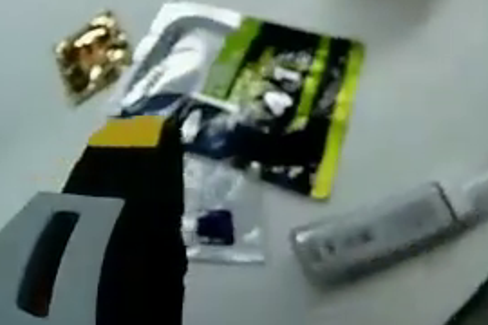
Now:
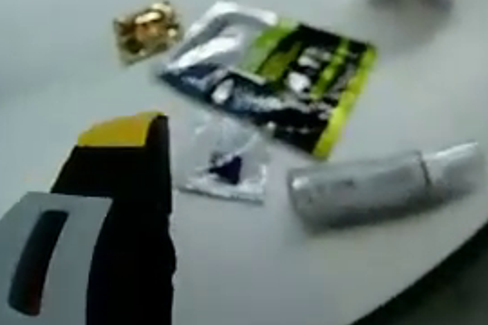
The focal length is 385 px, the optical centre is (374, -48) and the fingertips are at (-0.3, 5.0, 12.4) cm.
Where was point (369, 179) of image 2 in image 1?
[385, 224]
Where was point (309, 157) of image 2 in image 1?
[307, 201]
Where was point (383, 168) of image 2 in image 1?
[399, 206]
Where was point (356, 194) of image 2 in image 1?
[373, 245]
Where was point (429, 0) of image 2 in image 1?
out of view
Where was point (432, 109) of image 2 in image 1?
[435, 116]
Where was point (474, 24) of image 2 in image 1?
[468, 1]
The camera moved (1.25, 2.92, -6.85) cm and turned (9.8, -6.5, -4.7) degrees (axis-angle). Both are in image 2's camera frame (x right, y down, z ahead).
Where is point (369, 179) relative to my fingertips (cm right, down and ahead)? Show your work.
Match in image 1: (385, 224)
Lens distortion: too large to triangulate
Depth by eye ≈ 19.6 cm
Right of the camera ≈ -0.3 cm
Down from the camera ≈ 13.2 cm
Offset = (right, down, depth) - fingertips = (-0.3, 13.2, 19.6) - (-0.3, 5.0, 12.4) = (0.0, 8.2, 7.2) cm
Would closing now pinch that exact spot? no
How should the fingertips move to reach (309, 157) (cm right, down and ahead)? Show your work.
Match in image 1: (307, 201)
Lens distortion: too large to triangulate
Depth by eye ≈ 22.9 cm
Right of the camera ≈ -4.4 cm
Down from the camera ≈ 13.8 cm
Offset = (right, down, depth) - fingertips = (-4.4, 13.8, 22.9) - (-0.3, 5.0, 12.4) = (-4.1, 8.8, 10.5) cm
Would closing now pinch that exact spot? no
